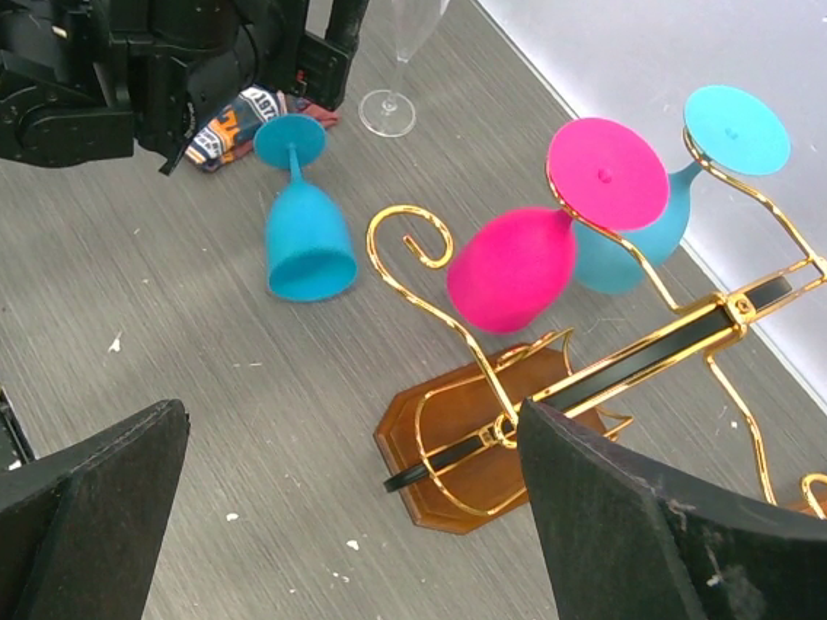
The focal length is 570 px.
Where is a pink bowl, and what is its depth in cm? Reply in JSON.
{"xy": [513, 271], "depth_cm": 39.8}
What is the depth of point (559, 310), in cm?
61.0
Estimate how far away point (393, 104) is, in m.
0.675
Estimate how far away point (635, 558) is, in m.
0.087
